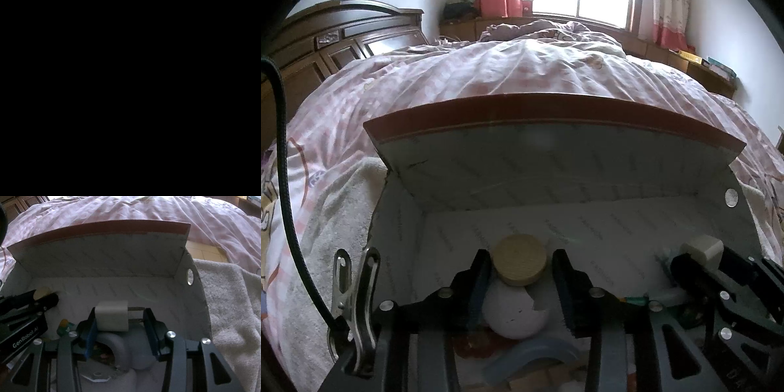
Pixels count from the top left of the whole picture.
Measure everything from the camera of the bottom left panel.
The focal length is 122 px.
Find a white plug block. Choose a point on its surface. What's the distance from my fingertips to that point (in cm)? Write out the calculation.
Where the fingertips would meet: at (121, 313), depth ~ 12.9 cm
White plug block: at (111, 316), depth ~ 10.1 cm
Forward = object depth - fingertip depth = 10.1 - 12.9 = -2.8 cm
Right of the fingertips ~ -0.9 cm
Down from the fingertips ~ -0.6 cm
Total distance = sqrt(forward**2 + right**2 + down**2) = sqrt((-2.8)**2 + (-0.9)**2 + (-0.6)**2) = 3.0 cm
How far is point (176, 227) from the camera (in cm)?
9.8
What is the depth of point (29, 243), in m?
0.135
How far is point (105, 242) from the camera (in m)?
0.128
